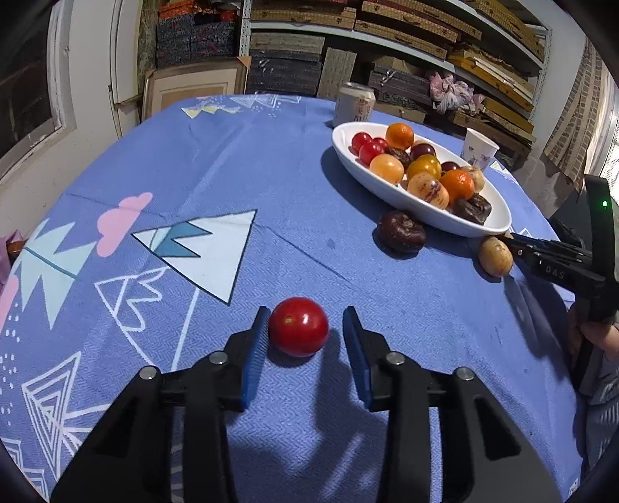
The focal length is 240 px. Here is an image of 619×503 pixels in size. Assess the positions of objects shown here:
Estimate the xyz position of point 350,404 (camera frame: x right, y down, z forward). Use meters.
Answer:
(0.024, 0.079, 0.107)

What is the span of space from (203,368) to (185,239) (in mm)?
127

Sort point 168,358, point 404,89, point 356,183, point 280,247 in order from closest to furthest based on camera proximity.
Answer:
1. point 168,358
2. point 280,247
3. point 356,183
4. point 404,89

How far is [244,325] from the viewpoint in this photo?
13.2 cm

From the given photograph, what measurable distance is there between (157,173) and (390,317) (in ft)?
0.911

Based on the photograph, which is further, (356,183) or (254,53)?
(254,53)

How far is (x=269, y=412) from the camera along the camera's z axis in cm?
10.0

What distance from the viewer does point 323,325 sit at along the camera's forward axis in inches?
4.43

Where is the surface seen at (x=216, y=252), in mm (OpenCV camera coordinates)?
(-65, -2, 165)

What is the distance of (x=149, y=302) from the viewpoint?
130 millimetres

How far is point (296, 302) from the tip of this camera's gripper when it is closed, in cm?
2.0

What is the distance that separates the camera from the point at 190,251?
16.2cm

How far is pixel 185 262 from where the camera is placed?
155mm

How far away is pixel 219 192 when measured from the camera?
0.694 feet

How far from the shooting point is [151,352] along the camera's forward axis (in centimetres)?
10.9

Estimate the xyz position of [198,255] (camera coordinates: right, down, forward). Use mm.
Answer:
(-78, 0, 161)

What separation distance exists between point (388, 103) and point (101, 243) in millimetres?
1396

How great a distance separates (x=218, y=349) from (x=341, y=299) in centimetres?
8.3

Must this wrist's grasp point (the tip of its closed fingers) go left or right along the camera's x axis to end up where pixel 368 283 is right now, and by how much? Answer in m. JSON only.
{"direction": "right", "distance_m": 0.044}

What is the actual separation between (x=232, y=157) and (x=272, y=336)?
228 millimetres

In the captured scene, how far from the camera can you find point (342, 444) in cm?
9.1

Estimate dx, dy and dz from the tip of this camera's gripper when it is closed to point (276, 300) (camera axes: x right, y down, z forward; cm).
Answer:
(-1.8, -0.6, 1.6)

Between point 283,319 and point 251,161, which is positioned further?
point 251,161

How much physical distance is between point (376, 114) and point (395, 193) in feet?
1.401

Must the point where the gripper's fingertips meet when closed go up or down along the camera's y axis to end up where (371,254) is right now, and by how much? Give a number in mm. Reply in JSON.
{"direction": "up", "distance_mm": 36}

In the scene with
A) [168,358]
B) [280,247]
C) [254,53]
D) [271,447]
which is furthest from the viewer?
[254,53]

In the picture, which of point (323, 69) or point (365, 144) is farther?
point (323, 69)
